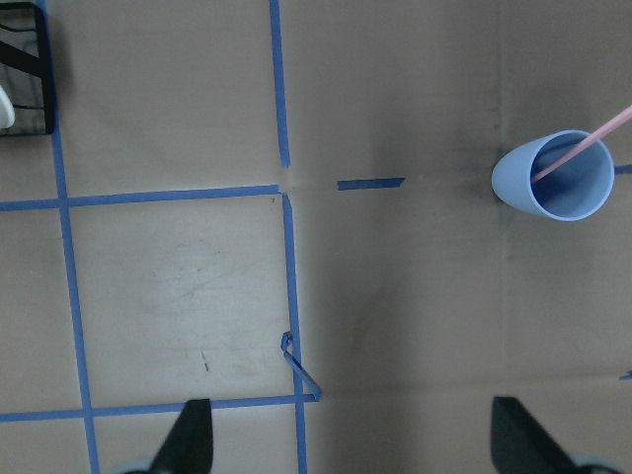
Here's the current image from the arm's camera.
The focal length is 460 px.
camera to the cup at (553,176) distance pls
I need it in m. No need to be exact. 0.48 meters
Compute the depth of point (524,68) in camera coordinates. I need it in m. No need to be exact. 0.49 meters
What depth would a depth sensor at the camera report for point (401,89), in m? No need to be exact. 0.49 meters
